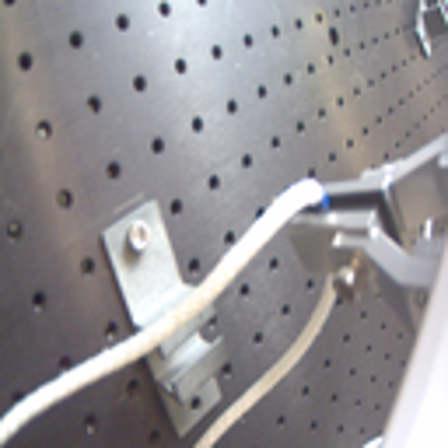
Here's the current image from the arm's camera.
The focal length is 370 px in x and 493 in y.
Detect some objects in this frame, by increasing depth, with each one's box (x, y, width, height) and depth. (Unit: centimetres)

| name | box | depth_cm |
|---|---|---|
| metal bolt | [126, 220, 24, 32] | 16.5 |
| silver metal bracket | [102, 203, 126, 235] | 16.5 |

